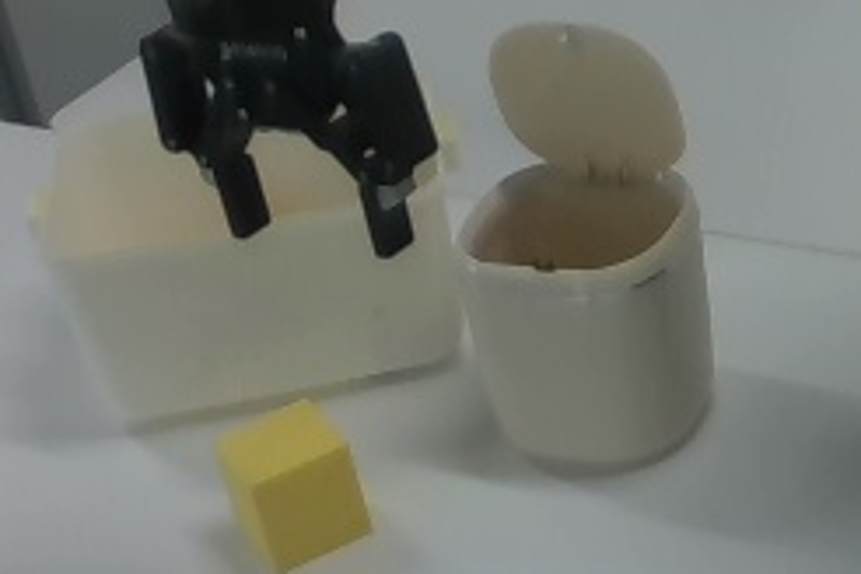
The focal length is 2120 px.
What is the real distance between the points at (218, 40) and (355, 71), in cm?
6.1
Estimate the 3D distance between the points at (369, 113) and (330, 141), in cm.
2.7
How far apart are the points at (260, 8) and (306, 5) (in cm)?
2.1
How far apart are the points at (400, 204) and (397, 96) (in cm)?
5.6
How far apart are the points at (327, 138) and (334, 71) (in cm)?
3.2
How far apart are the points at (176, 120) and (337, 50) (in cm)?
11.4
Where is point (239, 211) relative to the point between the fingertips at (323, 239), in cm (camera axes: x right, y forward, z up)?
-4.2, 1.3, 1.4
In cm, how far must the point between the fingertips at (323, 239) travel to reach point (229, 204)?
5.0
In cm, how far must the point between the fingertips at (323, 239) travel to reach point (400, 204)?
6.1
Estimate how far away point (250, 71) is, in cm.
95.7
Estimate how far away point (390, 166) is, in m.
0.934
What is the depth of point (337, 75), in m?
0.951
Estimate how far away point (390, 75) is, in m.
0.927
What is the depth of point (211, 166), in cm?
100.3
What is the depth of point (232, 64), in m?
0.961
